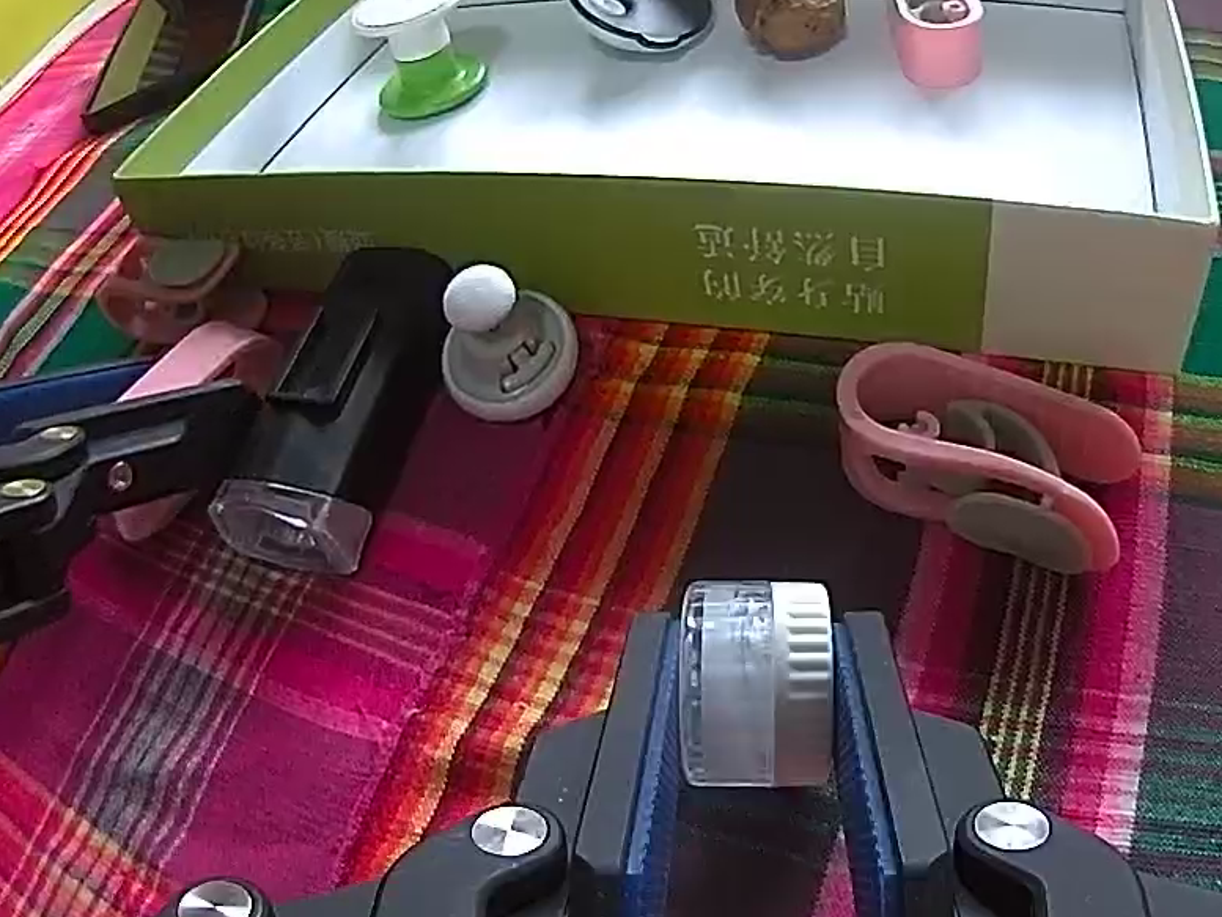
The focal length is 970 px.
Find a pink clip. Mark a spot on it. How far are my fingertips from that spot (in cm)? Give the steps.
Where the fingertips would meet: pixel (752, 669), depth ~ 12.9 cm
Pink clip: pixel (895, 392), depth ~ 15.4 cm
Forward = object depth - fingertip depth = 15.4 - 12.9 = 2.5 cm
Right of the fingertips ~ 2.3 cm
Down from the fingertips ~ -3.8 cm
Distance = sqrt(forward**2 + right**2 + down**2) = sqrt(2.5**2 + 2.3**2 + (-3.8)**2) = 5.1 cm
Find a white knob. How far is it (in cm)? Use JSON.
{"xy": [485, 293], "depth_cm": 15.7}
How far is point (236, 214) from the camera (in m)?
0.192
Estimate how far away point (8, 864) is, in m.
0.123
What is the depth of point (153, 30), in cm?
33.7
